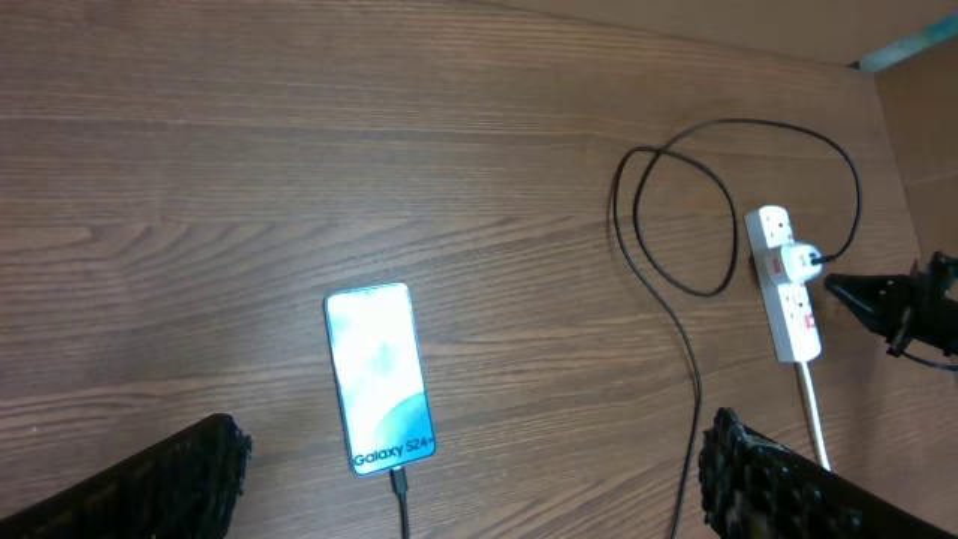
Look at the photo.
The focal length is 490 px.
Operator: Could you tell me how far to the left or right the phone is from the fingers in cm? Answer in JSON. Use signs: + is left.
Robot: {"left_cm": 9.3}
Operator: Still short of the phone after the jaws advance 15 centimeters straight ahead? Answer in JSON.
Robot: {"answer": true}
